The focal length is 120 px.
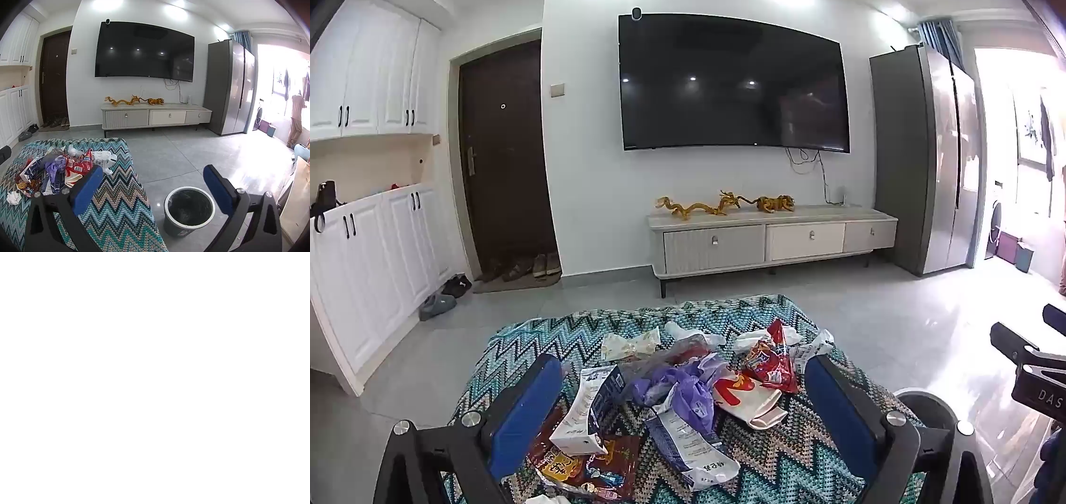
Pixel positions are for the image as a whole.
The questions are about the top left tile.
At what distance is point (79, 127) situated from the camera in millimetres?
1611

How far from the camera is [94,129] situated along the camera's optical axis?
1.708m

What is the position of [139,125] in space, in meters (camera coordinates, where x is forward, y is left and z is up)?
(1.625, 0.184, 0.072)

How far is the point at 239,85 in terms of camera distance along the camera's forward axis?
1.528m

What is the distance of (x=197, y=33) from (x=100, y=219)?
101.63 inches

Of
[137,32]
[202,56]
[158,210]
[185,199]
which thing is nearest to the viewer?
[185,199]

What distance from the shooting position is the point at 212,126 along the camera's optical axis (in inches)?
78.59

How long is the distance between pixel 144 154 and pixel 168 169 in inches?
13.06

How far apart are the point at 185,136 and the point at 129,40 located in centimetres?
163.6

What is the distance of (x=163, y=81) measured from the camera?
5.794 feet

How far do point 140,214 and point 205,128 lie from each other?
2199 millimetres

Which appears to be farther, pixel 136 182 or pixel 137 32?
pixel 137 32

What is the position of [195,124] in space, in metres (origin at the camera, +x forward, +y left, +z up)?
(2.155, -0.798, 0.107)

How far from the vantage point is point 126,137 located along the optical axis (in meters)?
1.568

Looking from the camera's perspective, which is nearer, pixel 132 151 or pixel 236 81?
pixel 132 151

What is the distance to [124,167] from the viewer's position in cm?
37.8

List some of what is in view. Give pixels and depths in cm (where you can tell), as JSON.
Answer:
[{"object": "TV cabinet", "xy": [155, 116], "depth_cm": 165.2}, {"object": "grey trash bin", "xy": [189, 210], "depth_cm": 55.3}, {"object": "grey fridge", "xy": [230, 87], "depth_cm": 149.0}, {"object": "person", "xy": [295, 120]}, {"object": "large TV", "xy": [144, 52], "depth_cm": 143.4}]

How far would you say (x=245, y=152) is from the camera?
1.360 m
